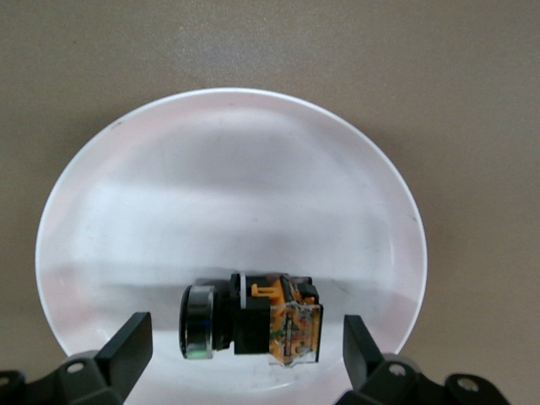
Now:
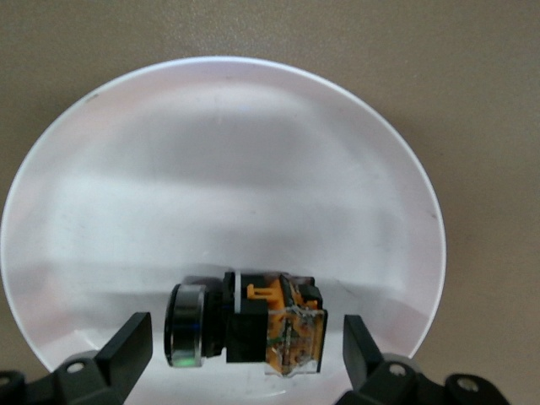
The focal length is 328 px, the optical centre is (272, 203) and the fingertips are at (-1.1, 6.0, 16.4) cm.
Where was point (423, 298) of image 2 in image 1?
[409, 293]
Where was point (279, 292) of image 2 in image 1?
[280, 290]
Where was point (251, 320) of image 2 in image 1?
[255, 315]
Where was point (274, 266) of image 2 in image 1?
[275, 267]
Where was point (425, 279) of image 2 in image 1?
[410, 277]
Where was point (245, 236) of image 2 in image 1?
[248, 241]
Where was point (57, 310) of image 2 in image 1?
[81, 309]
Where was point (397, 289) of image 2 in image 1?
[386, 286]
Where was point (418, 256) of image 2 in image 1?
[402, 256]
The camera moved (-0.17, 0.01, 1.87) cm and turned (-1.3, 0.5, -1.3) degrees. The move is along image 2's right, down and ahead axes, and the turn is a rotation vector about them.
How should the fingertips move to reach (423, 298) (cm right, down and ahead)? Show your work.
Match in image 1: (409, 293)
Lens distortion: small
With the camera's turn undone = (409, 293) rotated by (1.3, -0.5, 1.3) degrees = (403, 288)
Shift in x = 403 - 423 = -20 px
Pixels from centre = 403 - 272 = 131 px
Depth = (focal length * move right - pixels from centre * move ahead) / shift = (328 * (-0.17) - 131 * 1.87) / (-20) = (-55.76 - 244.97) / (-20) = -300.73 / (-20) = 15.0 cm
Right of the camera = (x - centre x) * depth / focal length = (423 - 272) * 15.0 / 328 = 6.9 cm
Down from the camera = (y - centre y) * depth / focal length = (298 - 203) * 15.0 / 328 = 4.3 cm
From the fingertips = (right, down, depth) - fingertips = (6.9, 4.3, 15.0) - (-1.1, 6.0, 16.4) = (8.0, -1.7, -1.4) cm
Between the fingers? no
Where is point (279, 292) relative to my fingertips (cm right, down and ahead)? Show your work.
Match in image 1: (280, 290)
Lens distortion: small
With the camera's turn undone = (280, 290) rotated by (1.3, -0.5, 1.3) degrees = (275, 282)
Shift in y = 282 - 292 = -10 px
Pixels from centre = 282 - 203 = 79 px
Depth = (focal length * move down - pixels from centre * move ahead) / shift = (328 * 0.01 - 79 * 1.87) / (-10) = (3.28 - 147.73) / (-10) = -144.45 / (-10) = 14.4 cm
Right of the camera = (x - centre x) * depth / focal length = (279 - 272) * 14.4 / 328 = 0.3 cm
Down from the camera = (y - centre y) * depth / focal length = (292 - 203) * 14.4 / 328 = 3.9 cm
From the fingertips = (right, down, depth) - fingertips = (0.3, 3.9, 14.4) - (-1.1, 6.0, 16.4) = (1.4, -2.1, -2.0) cm
Between the fingers? no
